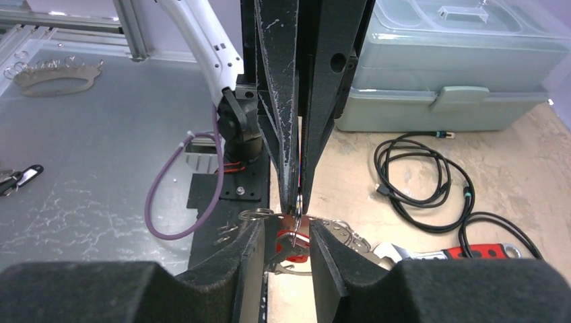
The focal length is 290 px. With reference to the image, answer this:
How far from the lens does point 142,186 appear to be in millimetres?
469

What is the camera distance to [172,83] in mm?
619

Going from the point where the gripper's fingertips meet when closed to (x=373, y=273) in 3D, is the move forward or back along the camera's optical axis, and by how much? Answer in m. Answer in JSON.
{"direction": "back", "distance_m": 0.109}

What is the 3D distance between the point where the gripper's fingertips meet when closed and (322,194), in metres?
0.36

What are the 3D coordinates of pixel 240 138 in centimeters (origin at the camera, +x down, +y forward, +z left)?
(-3.9, 42.1, 7.2)

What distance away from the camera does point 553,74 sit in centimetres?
53.7

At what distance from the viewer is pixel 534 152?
63.0 centimetres

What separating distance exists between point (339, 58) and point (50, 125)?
58.7 cm

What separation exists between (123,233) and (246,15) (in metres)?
0.39

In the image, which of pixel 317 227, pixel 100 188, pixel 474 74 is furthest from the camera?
pixel 474 74

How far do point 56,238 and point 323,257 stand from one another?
469 millimetres

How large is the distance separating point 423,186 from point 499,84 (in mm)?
231

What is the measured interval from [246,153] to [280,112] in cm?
34.3

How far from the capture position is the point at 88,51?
0.65m

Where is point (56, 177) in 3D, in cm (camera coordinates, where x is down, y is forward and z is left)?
(2.0, 45.9, 37.3)

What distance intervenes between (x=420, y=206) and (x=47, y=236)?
572mm

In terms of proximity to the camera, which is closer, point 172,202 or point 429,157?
point 172,202

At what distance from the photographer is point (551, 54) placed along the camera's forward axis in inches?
19.62

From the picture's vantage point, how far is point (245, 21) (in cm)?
15.6

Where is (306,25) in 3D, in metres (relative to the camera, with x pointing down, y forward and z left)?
(-0.073, 0.152, -0.008)

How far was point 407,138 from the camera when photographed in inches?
23.91

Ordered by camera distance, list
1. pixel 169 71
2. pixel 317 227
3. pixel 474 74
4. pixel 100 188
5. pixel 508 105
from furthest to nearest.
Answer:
1. pixel 169 71
2. pixel 508 105
3. pixel 474 74
4. pixel 100 188
5. pixel 317 227

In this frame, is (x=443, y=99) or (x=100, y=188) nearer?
(x=100, y=188)

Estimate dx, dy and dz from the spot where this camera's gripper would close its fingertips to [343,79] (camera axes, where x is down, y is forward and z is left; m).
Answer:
(-0.080, 0.034, -0.035)

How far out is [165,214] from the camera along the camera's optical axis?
0.45 meters

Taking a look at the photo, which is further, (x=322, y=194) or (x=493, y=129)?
(x=493, y=129)

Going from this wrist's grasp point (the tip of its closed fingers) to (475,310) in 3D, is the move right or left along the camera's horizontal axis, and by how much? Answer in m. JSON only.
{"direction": "right", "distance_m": 0.021}
